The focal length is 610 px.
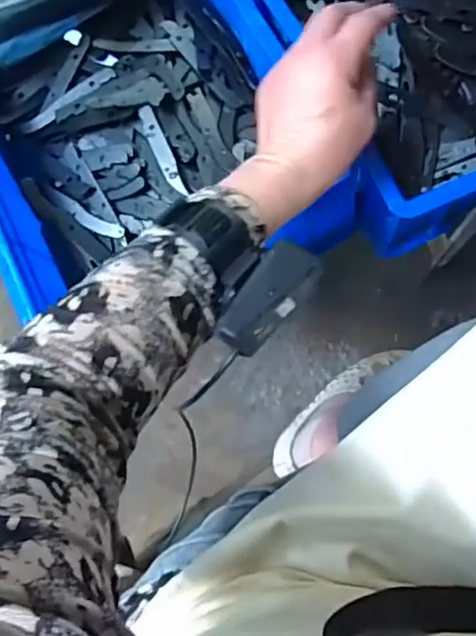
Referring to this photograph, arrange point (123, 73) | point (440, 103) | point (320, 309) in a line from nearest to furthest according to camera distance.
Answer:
point (440, 103)
point (123, 73)
point (320, 309)

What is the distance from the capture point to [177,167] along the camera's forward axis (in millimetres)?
577

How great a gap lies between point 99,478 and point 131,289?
0.338 ft

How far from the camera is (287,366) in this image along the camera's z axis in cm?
125.2

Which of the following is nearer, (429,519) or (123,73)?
(429,519)

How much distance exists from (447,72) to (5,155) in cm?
43.6

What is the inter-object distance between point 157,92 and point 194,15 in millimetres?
99

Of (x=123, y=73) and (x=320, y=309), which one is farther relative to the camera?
(x=320, y=309)

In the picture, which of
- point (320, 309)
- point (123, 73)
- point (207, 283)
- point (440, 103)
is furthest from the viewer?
point (320, 309)

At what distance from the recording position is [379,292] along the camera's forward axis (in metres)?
1.18

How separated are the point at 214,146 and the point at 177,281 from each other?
0.28 meters

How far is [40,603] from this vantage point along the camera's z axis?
0.18 meters

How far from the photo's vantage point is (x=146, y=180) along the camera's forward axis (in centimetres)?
57.8

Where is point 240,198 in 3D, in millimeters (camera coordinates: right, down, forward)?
(2, -73, 365)

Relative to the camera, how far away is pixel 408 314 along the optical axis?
45.92 inches

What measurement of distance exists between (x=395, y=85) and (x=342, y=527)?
38.3 cm

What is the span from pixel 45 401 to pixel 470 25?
48.4cm

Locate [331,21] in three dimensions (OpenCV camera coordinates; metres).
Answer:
(0.062, -0.194, 0.386)

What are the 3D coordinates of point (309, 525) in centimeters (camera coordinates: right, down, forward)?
(4.5, 12.5, 37.0)

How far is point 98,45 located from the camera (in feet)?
2.01

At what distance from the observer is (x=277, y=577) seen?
37.1cm

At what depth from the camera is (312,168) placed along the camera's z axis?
15.05 inches
